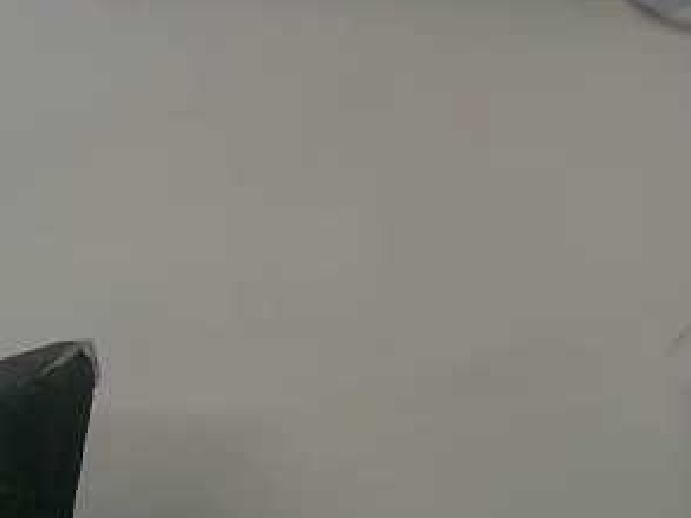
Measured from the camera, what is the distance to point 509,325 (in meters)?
0.122

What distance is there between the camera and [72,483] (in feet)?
0.295

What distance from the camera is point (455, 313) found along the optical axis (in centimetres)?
12.4

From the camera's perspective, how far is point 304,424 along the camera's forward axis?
0.366 feet

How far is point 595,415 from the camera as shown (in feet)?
0.359

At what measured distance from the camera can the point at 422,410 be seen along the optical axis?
113 mm

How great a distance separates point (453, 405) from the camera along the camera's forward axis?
11.4 centimetres
